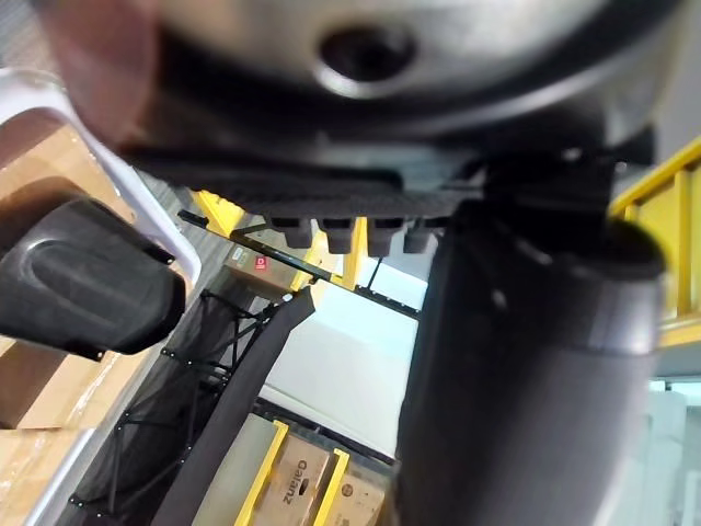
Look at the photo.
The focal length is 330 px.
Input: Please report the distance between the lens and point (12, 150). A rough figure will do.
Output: Around 11 in.
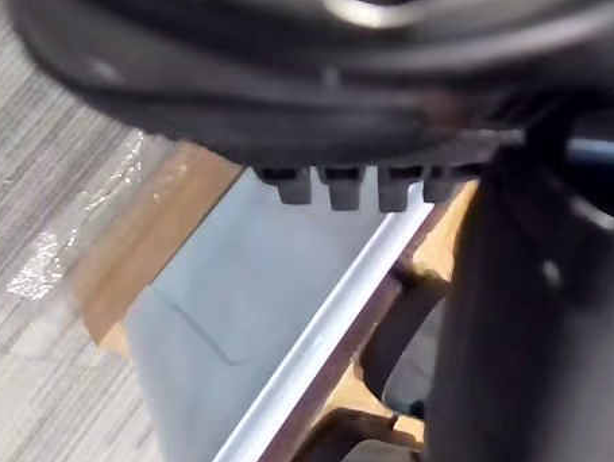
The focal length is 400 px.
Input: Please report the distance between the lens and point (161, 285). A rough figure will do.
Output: Around 23 in.
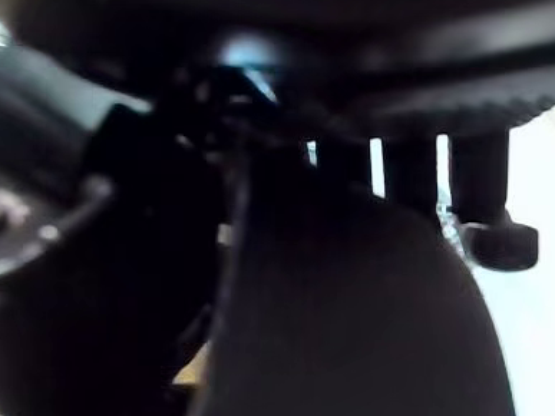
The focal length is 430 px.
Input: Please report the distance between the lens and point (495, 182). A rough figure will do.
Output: Around 4 in.
